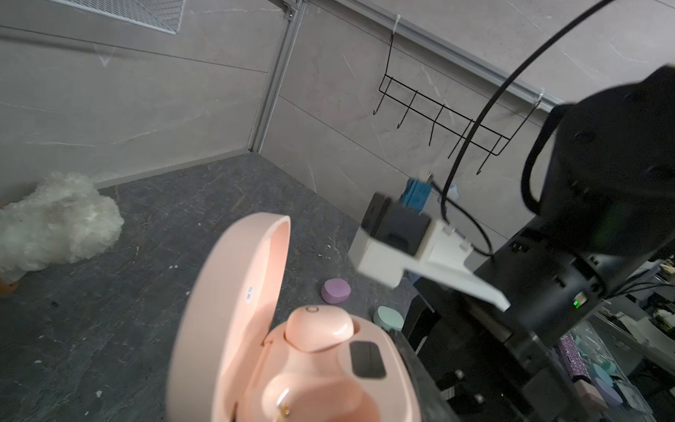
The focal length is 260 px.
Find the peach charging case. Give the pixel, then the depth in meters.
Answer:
(323, 384), 0.064 meters

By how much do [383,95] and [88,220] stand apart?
0.668 meters

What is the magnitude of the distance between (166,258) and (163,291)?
61mm

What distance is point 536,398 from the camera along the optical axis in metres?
0.137

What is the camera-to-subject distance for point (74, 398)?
26.0 cm

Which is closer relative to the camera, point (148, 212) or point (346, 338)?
point (346, 338)

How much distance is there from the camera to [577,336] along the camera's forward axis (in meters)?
0.807

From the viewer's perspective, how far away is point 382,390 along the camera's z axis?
0.062 m

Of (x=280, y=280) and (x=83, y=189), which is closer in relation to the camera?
(x=280, y=280)

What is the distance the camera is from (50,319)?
294 mm

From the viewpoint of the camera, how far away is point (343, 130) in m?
0.786

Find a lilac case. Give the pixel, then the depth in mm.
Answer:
(336, 291), 501 mm

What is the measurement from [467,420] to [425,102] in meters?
0.708

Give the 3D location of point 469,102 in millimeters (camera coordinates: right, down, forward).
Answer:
(330, -254, 649)

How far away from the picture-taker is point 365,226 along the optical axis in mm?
158

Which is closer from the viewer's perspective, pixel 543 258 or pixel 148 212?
pixel 543 258

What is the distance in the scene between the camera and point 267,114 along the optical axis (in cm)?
83.2

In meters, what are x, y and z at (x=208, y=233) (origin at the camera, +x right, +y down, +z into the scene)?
(-0.251, 0.040, 0.498)

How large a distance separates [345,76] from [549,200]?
69.2 cm
